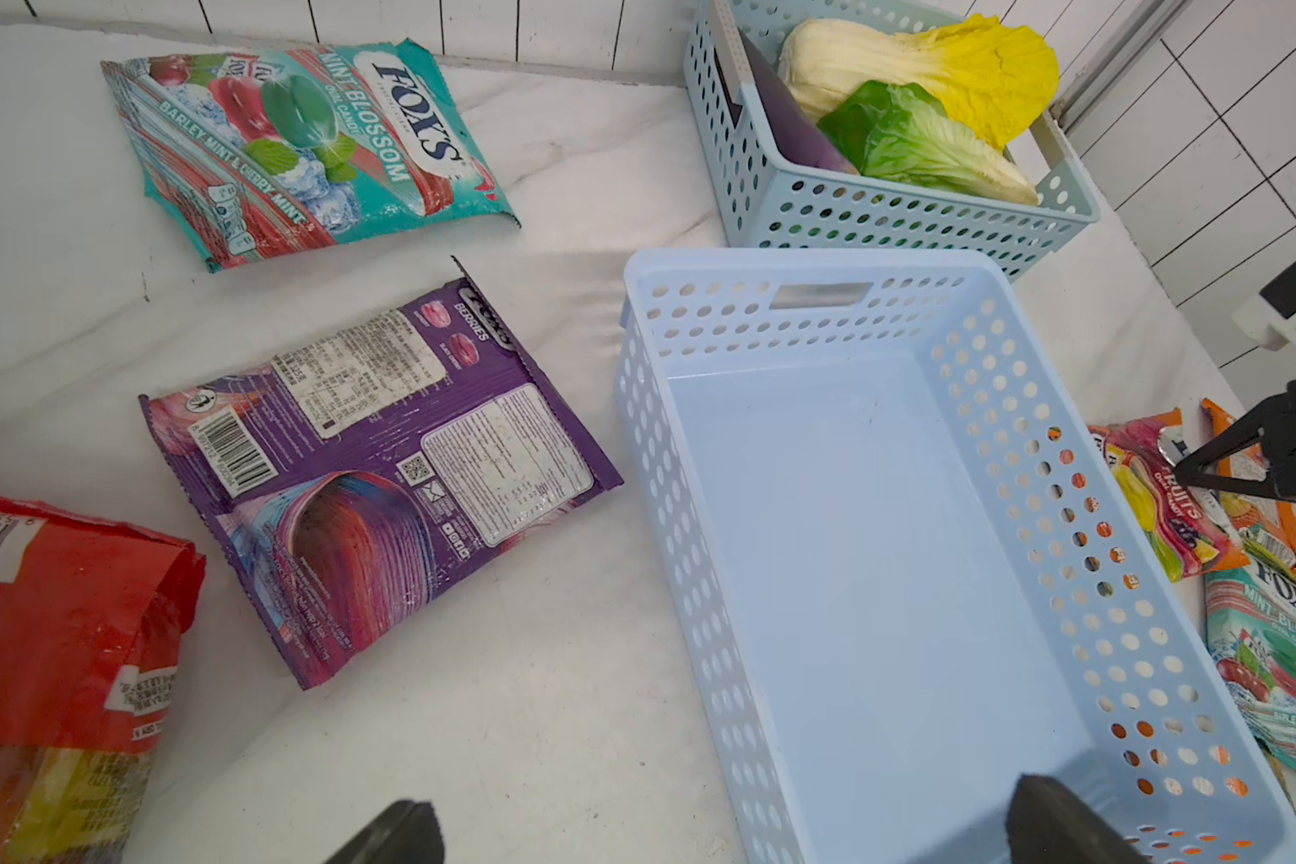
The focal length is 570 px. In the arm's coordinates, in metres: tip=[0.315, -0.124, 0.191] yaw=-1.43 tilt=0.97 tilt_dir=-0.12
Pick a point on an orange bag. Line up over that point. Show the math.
Orange bag: at (24, 608)
Spot straight below the gripper: (552, 802)
Gap right in the image ~ -0.167 m
Gap up in the image ~ 0.051 m
Image right, in the arm's axes = (cos(yaw), sin(yaw)) = (cos(-1.43), sin(-1.43)) = (0.140, -0.990)
Image up, in the arm's axes = (-sin(yaw), cos(yaw)) = (0.990, 0.140)
Move = gap right * image right + gap up * image up = -0.167 * (0.140, -0.990) + 0.051 * (0.990, 0.140) = (0.027, 0.172) m
Goal = tip + move = (0.315, -0.124) + (0.027, 0.172) = (0.342, 0.048) m
Distance to move = sqrt(0.027**2 + 0.172**2) = 0.174 m
Already lined up (within 0.02 m)? 0.174 >= 0.02, so no
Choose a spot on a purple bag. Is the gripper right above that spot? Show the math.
Purple bag: at (368, 464)
Spot straight below the gripper: (552, 802)
Gap right in the image ~ -0.094 m
Gap up in the image ~ 0.123 m
Image right, in the arm's axes = (cos(yaw), sin(yaw)) = (cos(-1.43), sin(-1.43)) = (0.140, -0.990)
Image up, in the arm's axes = (-sin(yaw), cos(yaw)) = (0.990, 0.140)
Move = gap right * image right + gap up * image up = -0.094 * (0.140, -0.990) + 0.123 * (0.990, 0.140) = (0.109, 0.110) m
Goal = tip + move = (0.315, -0.124) + (0.109, 0.110) = (0.424, -0.014) m
Distance to move = sqrt(0.109**2 + 0.110**2) = 0.155 m
Lined up (within 0.02 m)? 0.155 >= 0.02, so no
